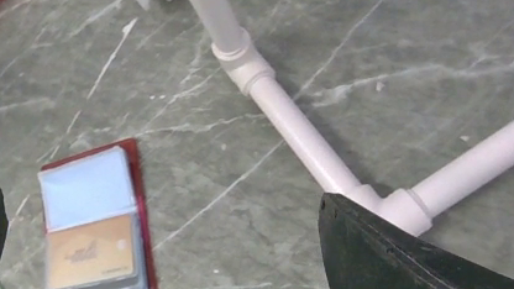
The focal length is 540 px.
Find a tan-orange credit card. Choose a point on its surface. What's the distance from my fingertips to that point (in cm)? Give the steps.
Where the fingertips would meet: pixel (159, 202), depth ≈ 14.9 cm
Tan-orange credit card: pixel (92, 247), depth ≈ 47.6 cm
Ahead = object depth - fingertip depth = 47.6 - 14.9 = 32.7 cm
Right of the fingertips ≈ -7.2 cm
Down from the fingertips ≈ 8.2 cm
Straight-line distance = √(ahead² + right² + down²) = √(32.7² + (-7.2)² + 8.2²) = 34.5 cm
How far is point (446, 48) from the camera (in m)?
0.43
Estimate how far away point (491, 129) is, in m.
0.40
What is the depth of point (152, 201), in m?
0.48
